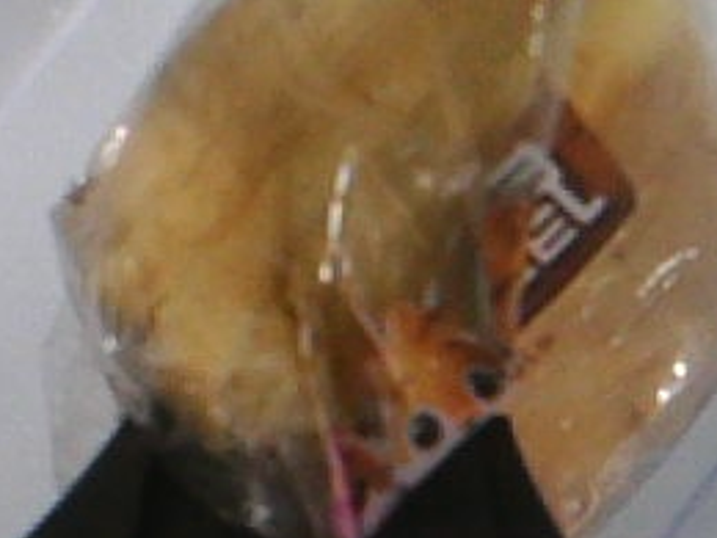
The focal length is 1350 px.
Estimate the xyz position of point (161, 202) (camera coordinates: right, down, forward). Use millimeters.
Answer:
(-16, -5, 106)

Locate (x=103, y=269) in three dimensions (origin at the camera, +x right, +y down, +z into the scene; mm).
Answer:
(-20, 0, 105)

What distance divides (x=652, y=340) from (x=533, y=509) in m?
0.043

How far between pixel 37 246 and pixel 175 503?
0.969ft

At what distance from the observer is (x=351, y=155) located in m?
0.103

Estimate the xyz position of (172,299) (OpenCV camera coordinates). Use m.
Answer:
(-0.014, 0.002, 0.100)

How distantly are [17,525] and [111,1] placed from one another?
0.157 metres

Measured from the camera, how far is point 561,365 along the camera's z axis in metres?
0.125

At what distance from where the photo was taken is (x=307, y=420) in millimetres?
96

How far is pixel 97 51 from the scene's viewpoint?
15.80 inches

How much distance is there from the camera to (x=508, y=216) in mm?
110

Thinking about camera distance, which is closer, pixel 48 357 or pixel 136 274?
pixel 136 274

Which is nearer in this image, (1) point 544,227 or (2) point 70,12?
(1) point 544,227

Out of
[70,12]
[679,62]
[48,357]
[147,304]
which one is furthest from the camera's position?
[70,12]

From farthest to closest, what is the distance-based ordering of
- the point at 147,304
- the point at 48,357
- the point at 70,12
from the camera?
1. the point at 70,12
2. the point at 48,357
3. the point at 147,304

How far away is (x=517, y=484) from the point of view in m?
0.102

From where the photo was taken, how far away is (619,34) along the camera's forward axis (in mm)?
120

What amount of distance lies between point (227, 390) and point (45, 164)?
0.310m

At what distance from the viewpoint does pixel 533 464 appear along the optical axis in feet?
0.410

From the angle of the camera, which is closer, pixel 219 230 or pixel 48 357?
pixel 219 230

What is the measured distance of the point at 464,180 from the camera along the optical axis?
106 millimetres

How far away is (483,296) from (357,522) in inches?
0.88
